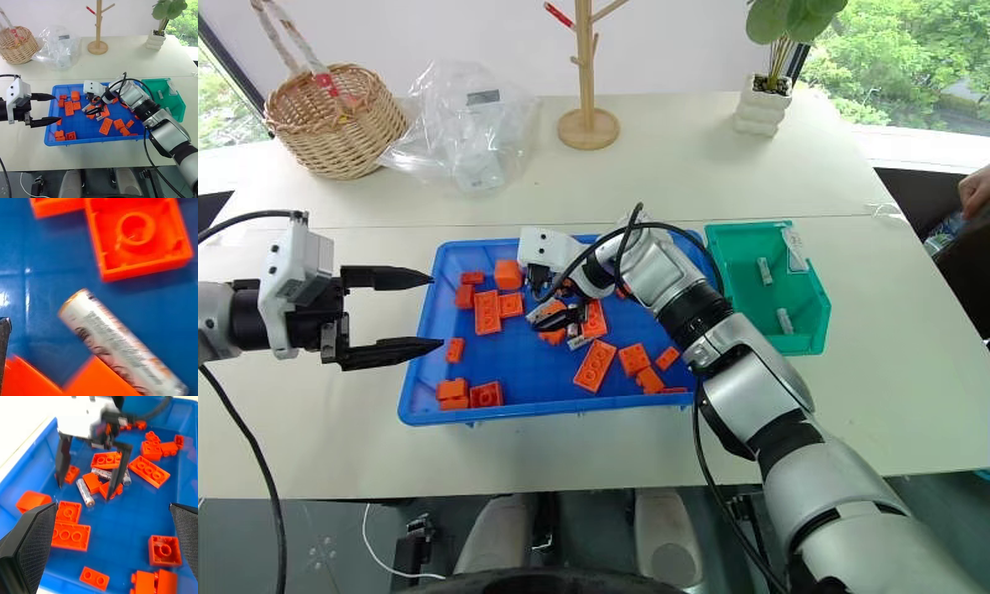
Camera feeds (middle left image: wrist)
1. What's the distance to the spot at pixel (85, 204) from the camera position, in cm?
Somewhere near 12.7cm.
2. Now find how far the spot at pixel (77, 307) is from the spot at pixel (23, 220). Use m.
It comes to 0.050m.
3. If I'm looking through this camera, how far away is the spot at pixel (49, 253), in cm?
Its depth is about 13.2cm.
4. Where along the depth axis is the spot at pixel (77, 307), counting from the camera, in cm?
It's about 11.5cm away.
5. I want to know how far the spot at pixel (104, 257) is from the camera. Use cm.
It's 12.4cm away.
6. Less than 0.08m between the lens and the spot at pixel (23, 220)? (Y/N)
N
